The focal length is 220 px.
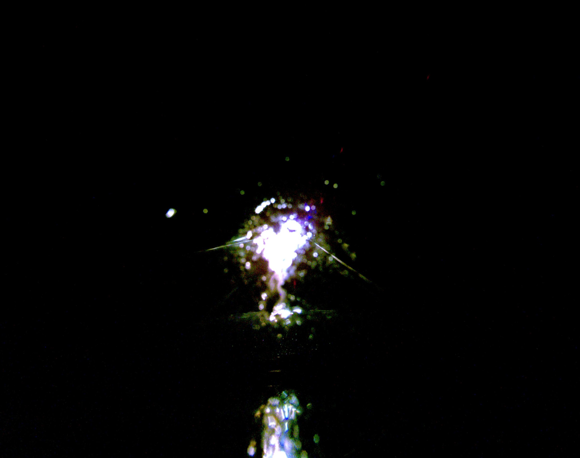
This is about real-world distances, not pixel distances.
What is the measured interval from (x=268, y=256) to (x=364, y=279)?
24.4ft

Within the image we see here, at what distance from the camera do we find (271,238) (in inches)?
1349

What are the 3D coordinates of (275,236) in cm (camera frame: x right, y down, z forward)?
(-292, 128, 3402)

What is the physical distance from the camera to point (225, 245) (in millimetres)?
22661

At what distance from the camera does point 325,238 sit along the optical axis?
2912 centimetres

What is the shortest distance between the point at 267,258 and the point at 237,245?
11.9m

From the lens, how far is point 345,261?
9.59 m

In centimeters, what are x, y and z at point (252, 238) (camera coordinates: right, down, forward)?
(-723, 185, 3743)

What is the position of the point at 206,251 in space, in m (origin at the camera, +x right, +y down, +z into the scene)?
(-7.14, 1.91, 17.72)

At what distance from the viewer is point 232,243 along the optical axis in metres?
25.5

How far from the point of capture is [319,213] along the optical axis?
24568mm

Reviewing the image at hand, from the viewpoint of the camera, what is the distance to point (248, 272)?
25.3 feet

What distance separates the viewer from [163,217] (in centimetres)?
7751

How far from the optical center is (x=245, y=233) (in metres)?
34.9
